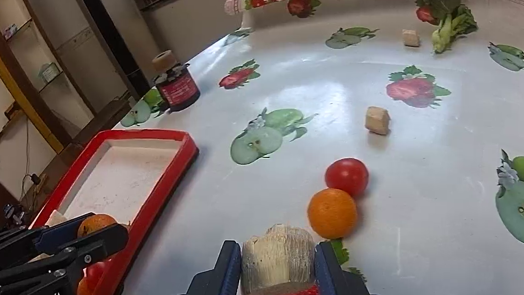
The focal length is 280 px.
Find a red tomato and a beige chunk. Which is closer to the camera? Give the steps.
Red tomato: pixel (345, 176), depth ≈ 20.0 cm
Beige chunk: pixel (277, 266), depth ≈ 11.5 cm
Compare the depths: 11.5 < 20.0
Closer to the camera: beige chunk
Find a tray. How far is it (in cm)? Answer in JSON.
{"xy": [172, 163], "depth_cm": 27.3}
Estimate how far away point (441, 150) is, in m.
0.218
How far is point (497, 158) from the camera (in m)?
0.191
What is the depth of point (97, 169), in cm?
36.6
